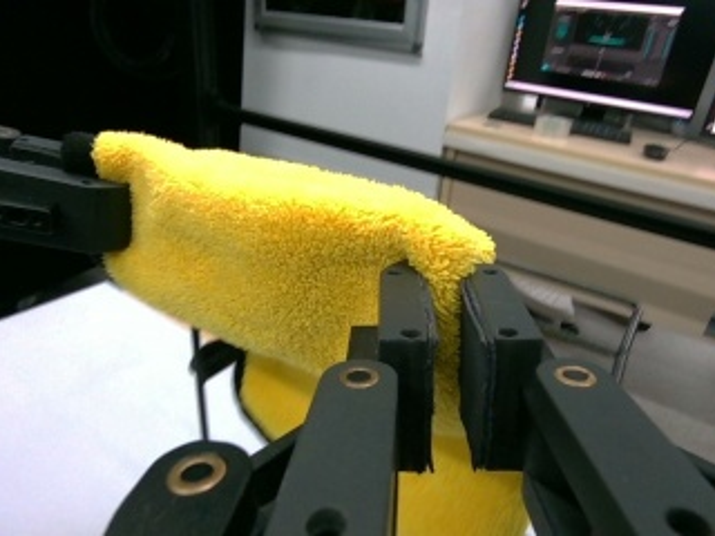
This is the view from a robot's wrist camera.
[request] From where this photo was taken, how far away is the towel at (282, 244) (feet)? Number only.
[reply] 0.4
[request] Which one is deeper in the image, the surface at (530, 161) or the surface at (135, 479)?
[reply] surface at (530, 161)
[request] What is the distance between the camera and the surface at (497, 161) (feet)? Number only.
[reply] 4.3
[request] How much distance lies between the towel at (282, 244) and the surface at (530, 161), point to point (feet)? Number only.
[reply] 4.1
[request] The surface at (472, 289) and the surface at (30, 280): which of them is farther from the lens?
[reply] surface at (30, 280)
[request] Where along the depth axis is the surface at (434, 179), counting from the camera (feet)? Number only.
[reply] 4.6
